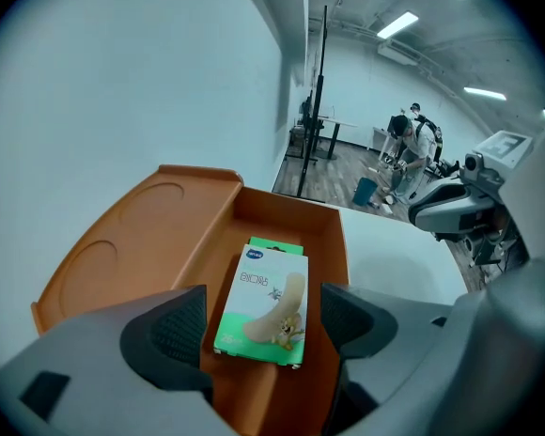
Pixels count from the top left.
Kindly provide the distance between the package at (264, 303) and the surface at (393, 250). Give it in cm. Answer in a sentence.
Taking depth into account, the package at (264, 303) and the surface at (393, 250) are 25.0 cm apart.
The package at (264, 303) is less than 8 cm from camera, true? Return a boolean.
false
What's the depth of the surface at (257, 126) in this frame, in cm? Answer in a sentence.
In camera coordinates, the surface at (257, 126) has a depth of 70.5 cm.
